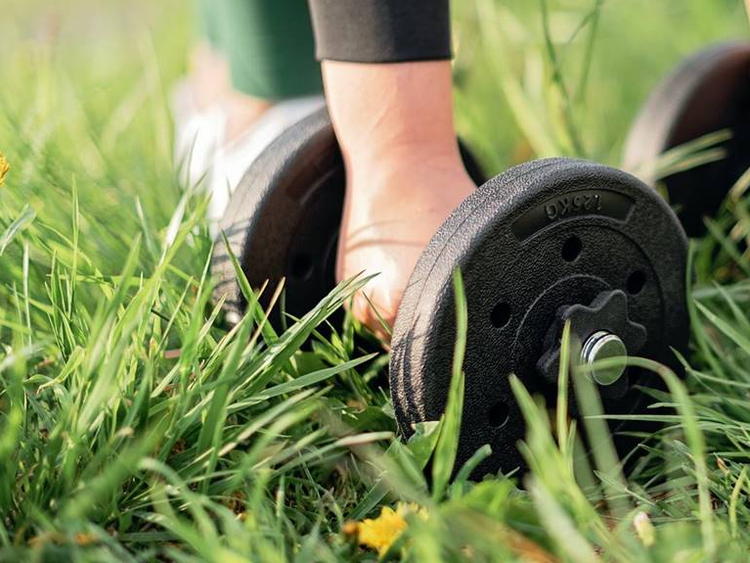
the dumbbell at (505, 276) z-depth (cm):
87.2
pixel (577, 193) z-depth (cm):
89.0
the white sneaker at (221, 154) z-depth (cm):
110.6
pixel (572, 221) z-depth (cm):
89.0
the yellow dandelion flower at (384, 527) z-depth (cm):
81.8
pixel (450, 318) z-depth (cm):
85.6
